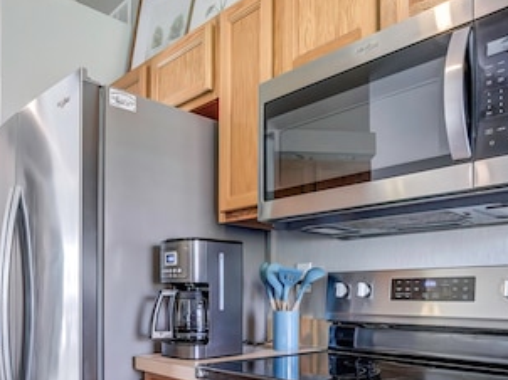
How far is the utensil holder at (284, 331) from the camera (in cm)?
176.8
